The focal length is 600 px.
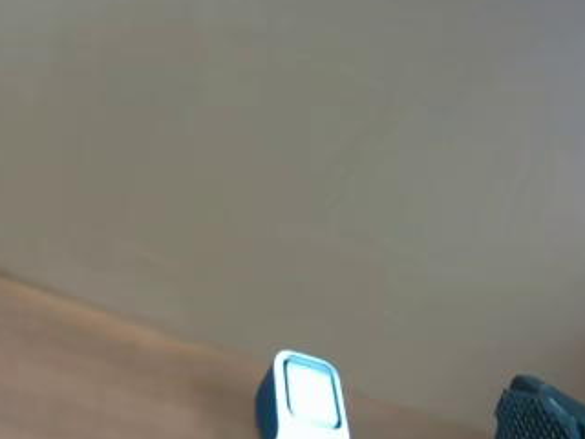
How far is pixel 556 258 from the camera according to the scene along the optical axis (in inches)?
33.64

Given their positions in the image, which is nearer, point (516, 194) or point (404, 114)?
point (404, 114)

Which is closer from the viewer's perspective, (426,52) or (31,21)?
(31,21)

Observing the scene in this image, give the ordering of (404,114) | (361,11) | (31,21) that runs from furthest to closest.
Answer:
(404,114), (361,11), (31,21)

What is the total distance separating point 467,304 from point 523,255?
0.323 feet

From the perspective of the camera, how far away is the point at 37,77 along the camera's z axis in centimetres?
64.0

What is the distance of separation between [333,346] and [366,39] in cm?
42.2

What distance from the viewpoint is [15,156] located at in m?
0.673

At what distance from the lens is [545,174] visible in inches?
31.41

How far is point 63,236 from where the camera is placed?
72.6 centimetres

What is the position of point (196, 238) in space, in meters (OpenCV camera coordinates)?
(-0.126, 0.024, 0.758)

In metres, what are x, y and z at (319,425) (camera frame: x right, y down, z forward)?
(0.026, 0.226, 0.673)

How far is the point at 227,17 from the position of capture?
0.649m

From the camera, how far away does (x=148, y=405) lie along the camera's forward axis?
0.664m

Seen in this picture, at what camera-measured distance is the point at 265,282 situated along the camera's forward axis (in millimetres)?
800

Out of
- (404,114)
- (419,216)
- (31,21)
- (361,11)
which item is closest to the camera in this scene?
(31,21)

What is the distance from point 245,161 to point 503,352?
0.476 meters

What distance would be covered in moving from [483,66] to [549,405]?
0.690 meters

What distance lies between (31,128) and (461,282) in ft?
1.951

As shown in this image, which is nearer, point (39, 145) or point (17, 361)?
point (17, 361)

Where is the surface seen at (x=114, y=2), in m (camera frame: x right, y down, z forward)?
(-0.195, -0.238, 0.620)

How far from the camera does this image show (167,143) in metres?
0.699

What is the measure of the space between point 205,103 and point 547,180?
0.442 m
